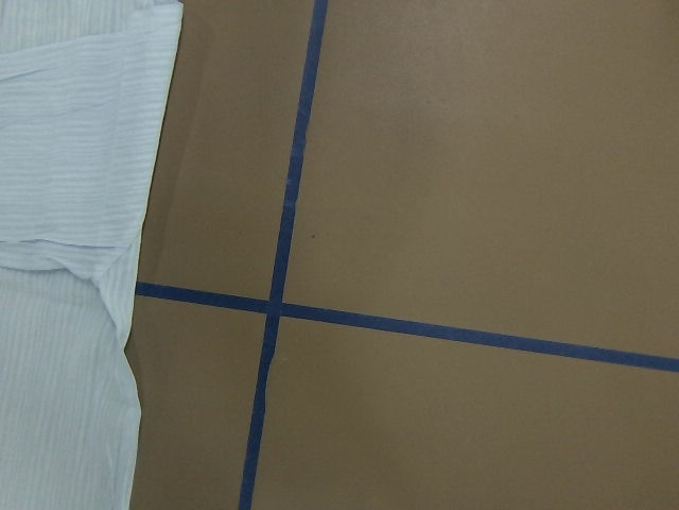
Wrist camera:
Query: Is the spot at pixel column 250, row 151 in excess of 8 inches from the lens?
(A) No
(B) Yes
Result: B
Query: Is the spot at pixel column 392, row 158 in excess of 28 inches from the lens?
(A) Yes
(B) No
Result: B
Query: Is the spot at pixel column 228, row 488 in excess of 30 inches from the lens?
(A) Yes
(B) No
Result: B
